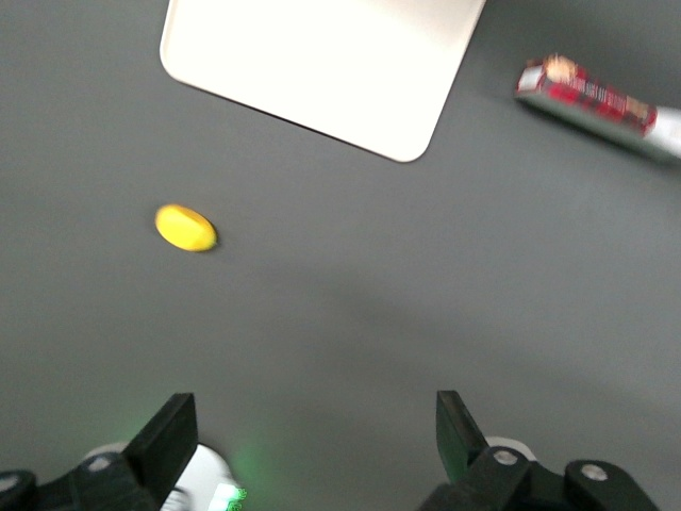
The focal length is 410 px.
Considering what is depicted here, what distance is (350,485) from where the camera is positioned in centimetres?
70.7

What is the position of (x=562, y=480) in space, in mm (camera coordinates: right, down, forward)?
(54, 54, 100)

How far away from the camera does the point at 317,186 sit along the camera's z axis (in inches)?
22.92

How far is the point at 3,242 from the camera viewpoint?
1.977 feet

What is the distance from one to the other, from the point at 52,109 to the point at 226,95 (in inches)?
9.36

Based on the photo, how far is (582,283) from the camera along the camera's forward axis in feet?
2.030

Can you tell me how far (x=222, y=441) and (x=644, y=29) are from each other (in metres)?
0.860

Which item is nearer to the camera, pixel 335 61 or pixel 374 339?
pixel 335 61

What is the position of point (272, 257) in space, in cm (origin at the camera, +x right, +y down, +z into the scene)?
(-10.4, -0.6, 60.8)

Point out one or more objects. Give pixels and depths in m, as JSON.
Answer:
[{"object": "tray", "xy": [319, 64], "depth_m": 0.542}, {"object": "box", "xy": [593, 98], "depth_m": 0.515}]

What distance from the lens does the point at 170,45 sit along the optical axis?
534 millimetres

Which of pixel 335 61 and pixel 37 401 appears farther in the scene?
pixel 37 401

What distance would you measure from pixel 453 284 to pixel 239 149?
0.366 m

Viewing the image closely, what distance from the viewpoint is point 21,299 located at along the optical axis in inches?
24.59

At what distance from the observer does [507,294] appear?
2.045ft

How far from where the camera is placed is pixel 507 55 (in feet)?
1.785

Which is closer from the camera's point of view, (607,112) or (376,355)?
(607,112)

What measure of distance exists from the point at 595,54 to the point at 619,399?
1.732ft
